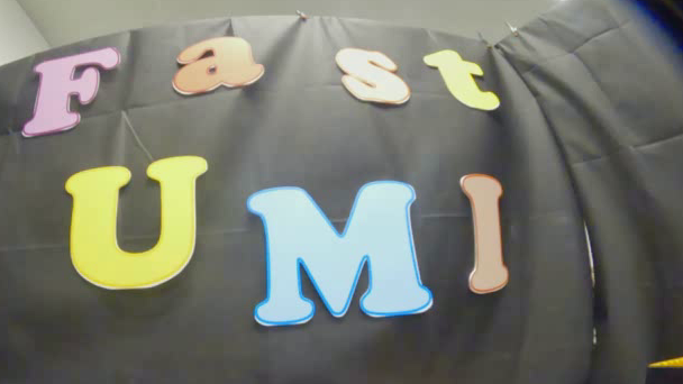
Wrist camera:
**Question:** Distance of pixel (222, 155) from the lens? Reply in plain English.
**Answer:** Somewhere near 87.0 cm.

**Question:** How far is pixel (0, 347) from me, looking through this camera? Reply in plain English.
**Answer:** Roughly 50.1 cm from the viewpoint.

**Question:** Is pixel (2, 192) more distant from the camera than 200 cm? Write 1 for yes and 0 for no.
**Answer:** 0

